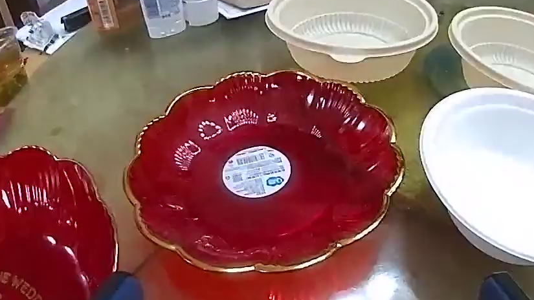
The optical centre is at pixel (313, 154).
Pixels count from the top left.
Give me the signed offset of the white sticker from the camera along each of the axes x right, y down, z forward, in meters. (-0.031, 0.009, 0.263)
